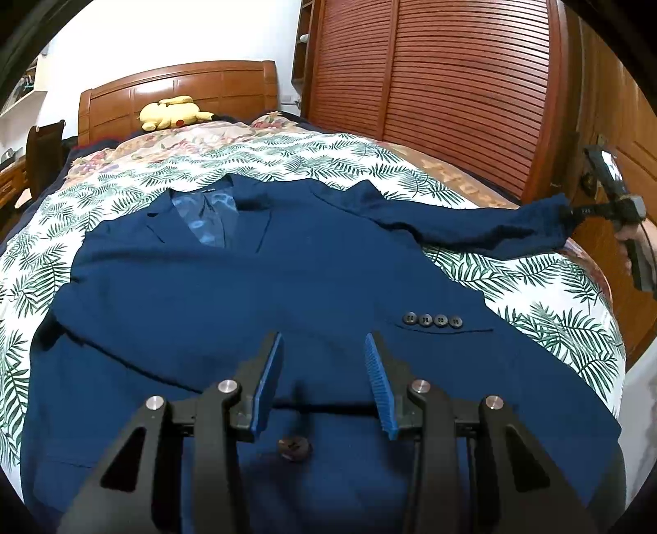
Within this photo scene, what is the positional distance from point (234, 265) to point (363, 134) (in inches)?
42.47

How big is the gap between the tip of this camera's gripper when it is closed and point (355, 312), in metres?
0.092

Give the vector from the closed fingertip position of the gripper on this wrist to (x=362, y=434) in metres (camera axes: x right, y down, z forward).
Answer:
(0.022, 0.064, 0.000)

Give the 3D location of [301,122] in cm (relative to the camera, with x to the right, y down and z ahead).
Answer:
(-15.7, -91.9, 133.9)

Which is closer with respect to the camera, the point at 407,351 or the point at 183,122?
the point at 407,351

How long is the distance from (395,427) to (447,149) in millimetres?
933

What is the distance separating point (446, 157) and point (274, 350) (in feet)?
3.007

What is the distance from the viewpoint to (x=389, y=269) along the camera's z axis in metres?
0.270

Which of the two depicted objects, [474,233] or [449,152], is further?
[449,152]

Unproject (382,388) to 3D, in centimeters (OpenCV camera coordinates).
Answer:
(2.0, 4.1, 8.2)

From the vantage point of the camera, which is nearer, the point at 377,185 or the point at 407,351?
the point at 407,351

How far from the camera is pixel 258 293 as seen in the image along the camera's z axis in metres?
0.235

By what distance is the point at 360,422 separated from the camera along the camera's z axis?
0.453 ft

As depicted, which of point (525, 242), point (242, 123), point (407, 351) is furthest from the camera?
point (242, 123)

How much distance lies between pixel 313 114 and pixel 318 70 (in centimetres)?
31.2

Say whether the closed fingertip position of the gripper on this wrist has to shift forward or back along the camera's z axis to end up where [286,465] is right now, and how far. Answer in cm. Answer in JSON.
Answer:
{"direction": "back", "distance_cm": 2.1}

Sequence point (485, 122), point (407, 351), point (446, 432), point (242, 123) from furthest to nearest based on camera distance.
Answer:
1. point (242, 123)
2. point (485, 122)
3. point (407, 351)
4. point (446, 432)

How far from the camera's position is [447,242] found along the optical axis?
331 mm

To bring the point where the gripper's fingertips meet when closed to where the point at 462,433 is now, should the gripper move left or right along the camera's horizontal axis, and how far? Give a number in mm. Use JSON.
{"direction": "right", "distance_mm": 44}

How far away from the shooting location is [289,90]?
160.7 centimetres

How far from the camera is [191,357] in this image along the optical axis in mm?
162

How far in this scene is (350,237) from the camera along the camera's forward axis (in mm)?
313

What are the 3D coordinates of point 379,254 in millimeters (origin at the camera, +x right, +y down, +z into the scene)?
(61, -22, 289)

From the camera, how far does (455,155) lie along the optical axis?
2.380 ft

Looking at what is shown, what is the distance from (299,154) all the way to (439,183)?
37.3cm

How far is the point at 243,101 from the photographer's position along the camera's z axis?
1.387 meters

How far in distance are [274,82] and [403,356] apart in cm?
199.9
